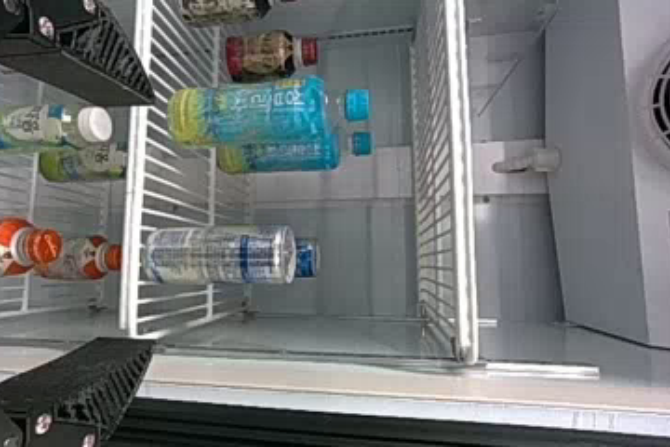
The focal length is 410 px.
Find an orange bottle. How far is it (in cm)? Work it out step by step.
Pixel: (8, 246)
Opposite edges: (12, 218), (12, 274)
Size in the image = 274 - 218 = 56 px
True size ≈ 6.3 cm
Distance from the camera = focal length × true size / size in the image = 410 × 6.3 / 56 = 46.1 cm
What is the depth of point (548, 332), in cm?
49.4
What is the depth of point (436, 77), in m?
0.427
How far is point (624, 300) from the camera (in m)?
0.433
